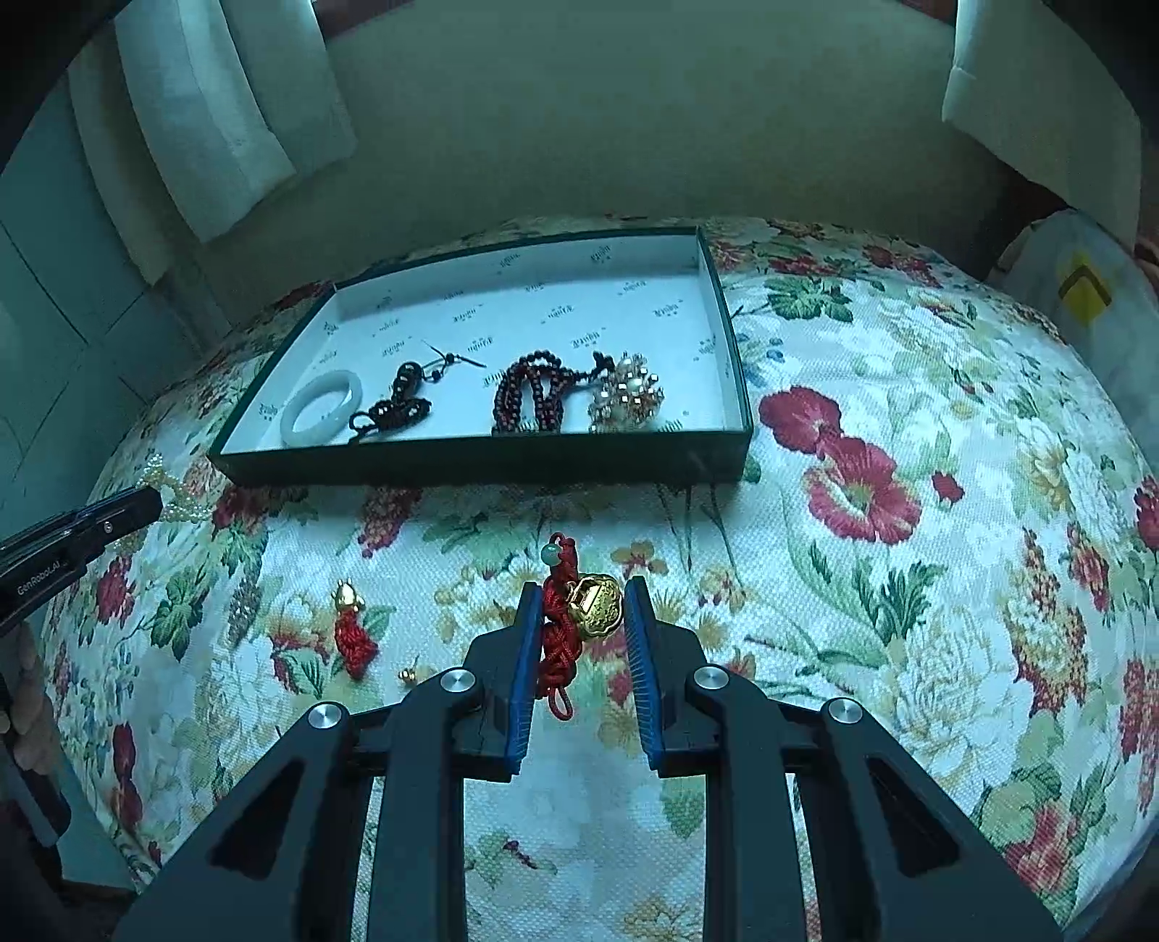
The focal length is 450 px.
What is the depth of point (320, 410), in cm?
27.5
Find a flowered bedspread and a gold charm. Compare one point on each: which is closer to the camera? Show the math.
Flowered bedspread: at (935, 541), depth ≈ 15.7 cm
Gold charm: at (593, 600), depth ≈ 11.9 cm
Compare the depths: 11.9 < 15.7
Closer: gold charm
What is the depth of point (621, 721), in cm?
14.2
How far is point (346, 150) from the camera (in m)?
0.356
